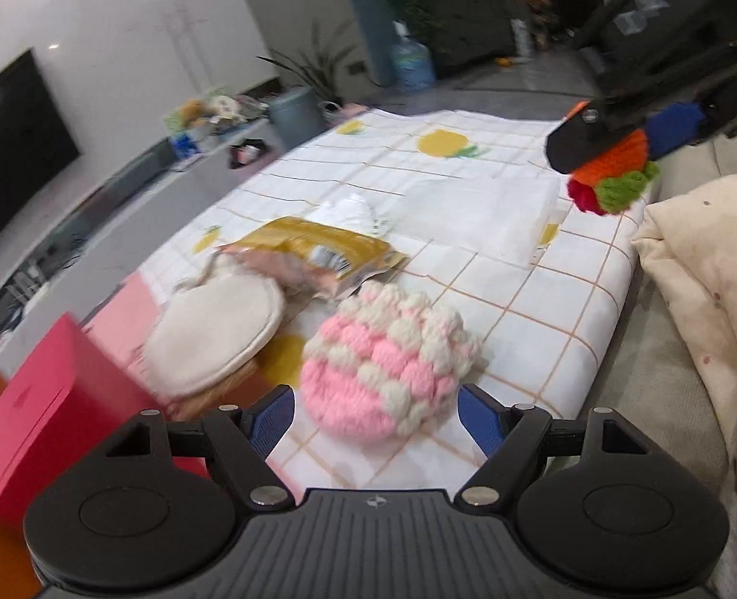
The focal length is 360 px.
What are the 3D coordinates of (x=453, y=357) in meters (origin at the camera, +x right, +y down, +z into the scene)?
(0.045, 0.031, 0.188)

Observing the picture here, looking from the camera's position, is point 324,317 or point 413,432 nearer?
point 413,432

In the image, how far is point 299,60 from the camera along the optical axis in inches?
72.01

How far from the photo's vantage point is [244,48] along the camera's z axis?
1.58m

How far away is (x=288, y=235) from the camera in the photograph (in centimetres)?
26.5

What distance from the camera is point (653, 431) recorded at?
14.9 centimetres

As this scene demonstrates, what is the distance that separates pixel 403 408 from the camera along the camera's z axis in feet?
0.58

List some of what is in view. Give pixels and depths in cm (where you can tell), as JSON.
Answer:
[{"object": "yellow snack packet", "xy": [320, 253], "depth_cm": 25.0}, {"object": "folded white sheet", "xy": [475, 214], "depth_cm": 30.6}, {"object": "cream cushion", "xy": [707, 272]}, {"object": "red box", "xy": [41, 417]}, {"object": "white crumpled bag", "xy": [349, 212], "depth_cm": 36.4}]

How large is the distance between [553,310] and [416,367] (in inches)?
3.98

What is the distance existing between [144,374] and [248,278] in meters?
0.15

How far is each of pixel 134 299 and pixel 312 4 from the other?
89.39 inches

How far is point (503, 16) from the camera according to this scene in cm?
241.6

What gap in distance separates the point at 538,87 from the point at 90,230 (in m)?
2.69

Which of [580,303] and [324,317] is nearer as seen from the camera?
[580,303]

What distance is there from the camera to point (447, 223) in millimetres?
308

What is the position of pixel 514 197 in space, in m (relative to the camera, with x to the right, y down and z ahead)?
(0.135, -0.095, 0.307)

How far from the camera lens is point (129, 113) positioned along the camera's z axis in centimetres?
132.0

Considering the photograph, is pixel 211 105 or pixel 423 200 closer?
pixel 423 200
